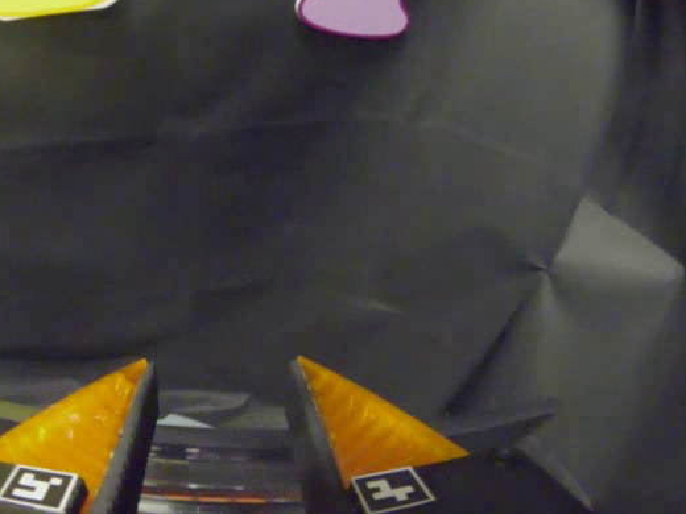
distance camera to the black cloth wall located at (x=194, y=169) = 422 mm
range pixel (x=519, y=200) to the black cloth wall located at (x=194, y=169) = 405 mm
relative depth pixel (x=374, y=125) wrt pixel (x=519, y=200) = -80 mm
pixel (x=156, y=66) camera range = 325 mm
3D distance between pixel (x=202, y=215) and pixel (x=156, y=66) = 205 mm
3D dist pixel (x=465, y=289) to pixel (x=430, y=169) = 220 mm
